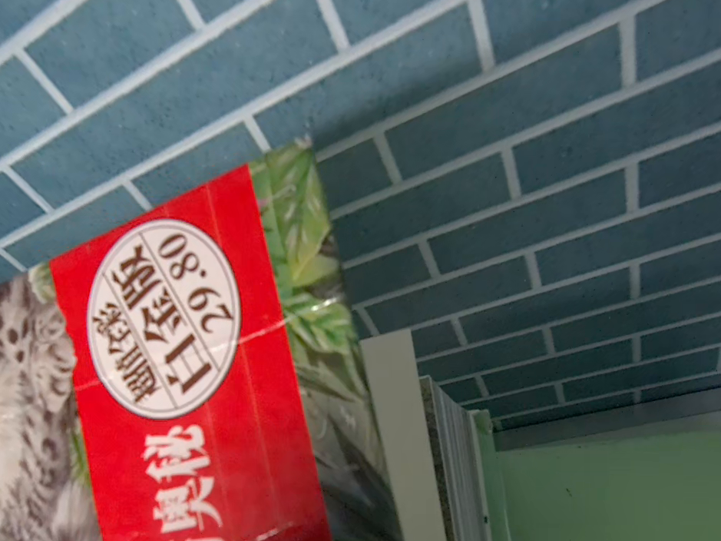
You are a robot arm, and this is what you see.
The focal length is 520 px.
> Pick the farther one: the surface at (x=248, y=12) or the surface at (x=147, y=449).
the surface at (x=248, y=12)
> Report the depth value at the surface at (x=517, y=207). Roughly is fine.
36 centimetres
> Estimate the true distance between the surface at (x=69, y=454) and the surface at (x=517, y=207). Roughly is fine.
31 centimetres
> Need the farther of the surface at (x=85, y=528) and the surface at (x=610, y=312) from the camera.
the surface at (x=610, y=312)
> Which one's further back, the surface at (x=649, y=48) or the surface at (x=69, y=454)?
the surface at (x=649, y=48)
